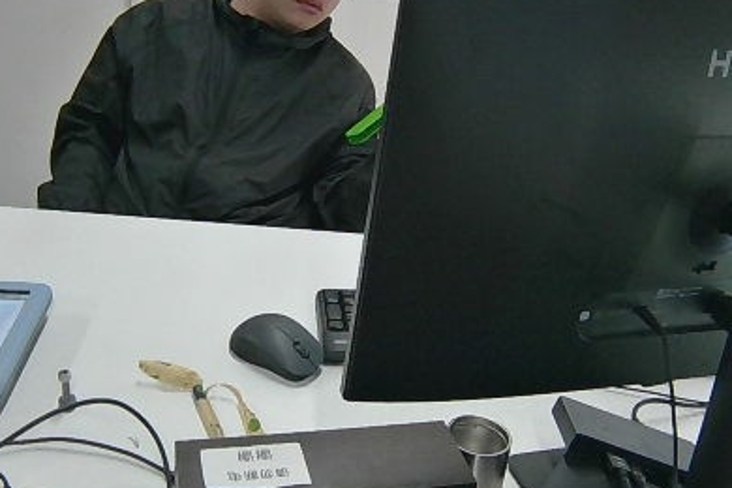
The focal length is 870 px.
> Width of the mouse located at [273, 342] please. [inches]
2.4 inches
